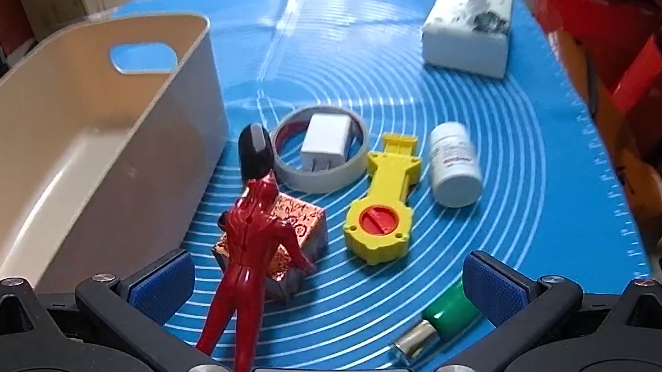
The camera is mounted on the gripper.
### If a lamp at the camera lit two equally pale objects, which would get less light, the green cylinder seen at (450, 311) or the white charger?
The white charger.

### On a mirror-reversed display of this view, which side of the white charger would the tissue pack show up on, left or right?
Left.

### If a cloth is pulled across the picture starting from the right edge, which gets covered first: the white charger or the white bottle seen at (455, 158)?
The white bottle.

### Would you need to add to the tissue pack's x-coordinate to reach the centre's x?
No.

